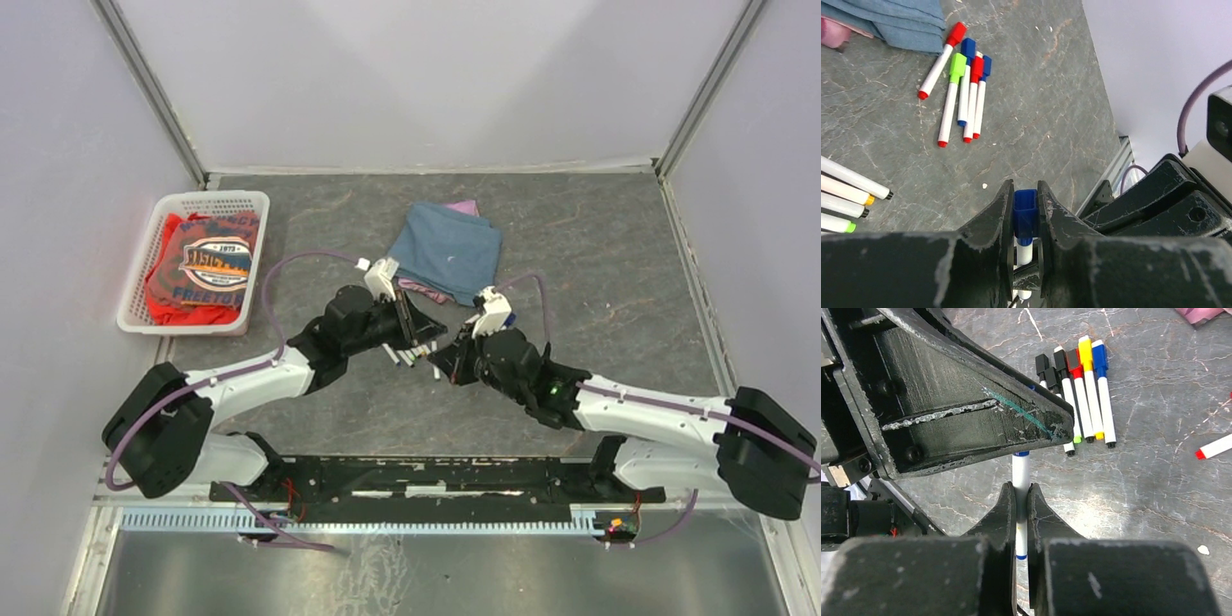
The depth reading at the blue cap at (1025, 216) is 120 mm.
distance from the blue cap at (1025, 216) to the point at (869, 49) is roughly 207 mm
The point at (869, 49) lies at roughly 216 mm from the camera.
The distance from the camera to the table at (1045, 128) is 413 mm.
